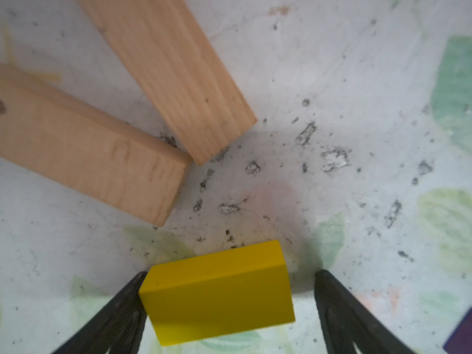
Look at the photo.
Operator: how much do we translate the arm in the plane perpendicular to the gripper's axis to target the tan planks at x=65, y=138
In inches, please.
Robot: left 2.1 in / up 2.7 in
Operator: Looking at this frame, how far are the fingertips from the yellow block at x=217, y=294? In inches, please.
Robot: 0.6 in
